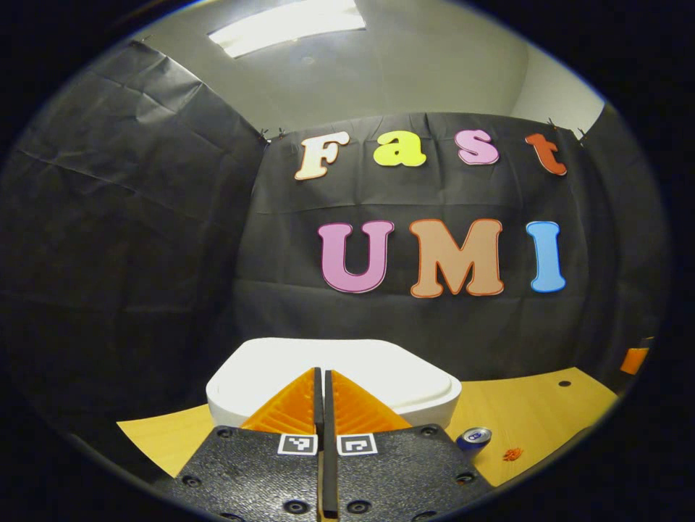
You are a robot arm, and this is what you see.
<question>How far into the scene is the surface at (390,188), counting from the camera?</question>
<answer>81.5 cm</answer>
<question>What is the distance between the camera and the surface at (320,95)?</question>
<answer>148.7 cm</answer>
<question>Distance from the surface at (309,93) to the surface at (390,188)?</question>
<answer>156.3 cm</answer>
